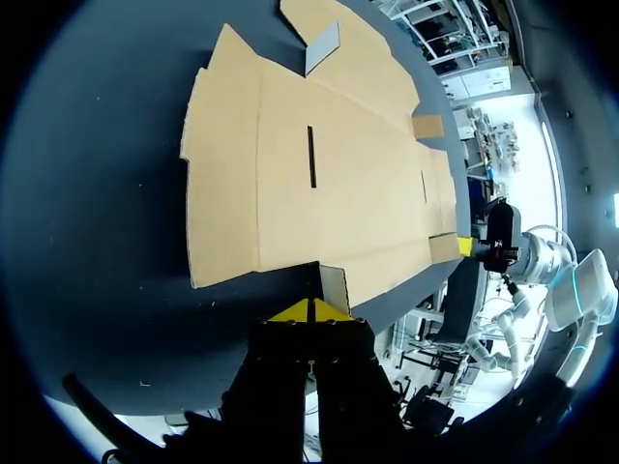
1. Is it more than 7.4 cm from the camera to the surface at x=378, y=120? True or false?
True
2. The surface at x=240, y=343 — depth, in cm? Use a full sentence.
From the viewpoint of this photo, the surface at x=240, y=343 is 9.6 cm away.
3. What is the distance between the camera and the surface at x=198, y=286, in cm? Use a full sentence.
Looking through the camera, the surface at x=198, y=286 is about 6.3 cm away.
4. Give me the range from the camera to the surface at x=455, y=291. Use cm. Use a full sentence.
The surface at x=455, y=291 has a depth from the camera of 95.4 cm.
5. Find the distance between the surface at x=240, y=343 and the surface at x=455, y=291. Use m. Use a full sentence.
A straight line from the surface at x=240, y=343 to the surface at x=455, y=291 would be 1.281 m long.
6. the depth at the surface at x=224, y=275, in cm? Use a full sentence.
Relative to the camera, the surface at x=224, y=275 sits at a depth of 7.6 cm.
